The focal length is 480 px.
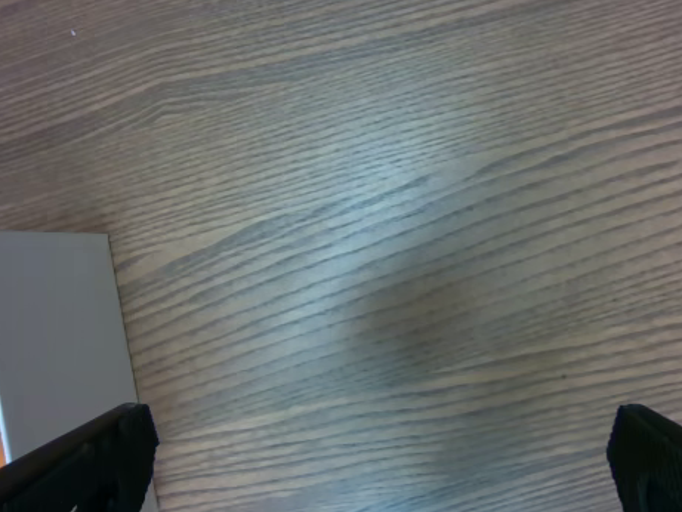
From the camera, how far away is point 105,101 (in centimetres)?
31.9

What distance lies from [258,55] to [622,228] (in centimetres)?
25.1

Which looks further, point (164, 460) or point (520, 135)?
point (164, 460)

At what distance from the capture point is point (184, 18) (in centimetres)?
31.2

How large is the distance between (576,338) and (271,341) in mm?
191

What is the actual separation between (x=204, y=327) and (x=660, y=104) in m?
0.316

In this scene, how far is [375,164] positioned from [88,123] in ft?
0.618

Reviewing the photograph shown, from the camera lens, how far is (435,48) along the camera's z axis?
0.293 metres

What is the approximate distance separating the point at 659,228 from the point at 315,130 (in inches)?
8.67

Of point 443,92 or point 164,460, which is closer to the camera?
point 443,92

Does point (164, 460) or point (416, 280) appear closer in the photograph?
point (416, 280)

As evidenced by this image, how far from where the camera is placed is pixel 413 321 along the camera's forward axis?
0.980 feet

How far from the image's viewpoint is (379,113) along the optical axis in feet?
0.978

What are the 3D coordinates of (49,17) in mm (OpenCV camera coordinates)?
(-188, -155, 322)

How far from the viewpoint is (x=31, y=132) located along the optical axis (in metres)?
0.326

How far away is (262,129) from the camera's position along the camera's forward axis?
12.10 inches

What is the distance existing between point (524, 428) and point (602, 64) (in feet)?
0.754

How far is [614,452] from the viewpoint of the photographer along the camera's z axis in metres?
0.090

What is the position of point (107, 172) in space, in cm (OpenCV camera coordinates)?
(-15.0, -5.4, 32.0)

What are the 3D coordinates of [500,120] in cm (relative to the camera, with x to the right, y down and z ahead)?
(9.9, -8.3, 28.9)

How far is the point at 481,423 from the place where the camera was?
0.969 feet
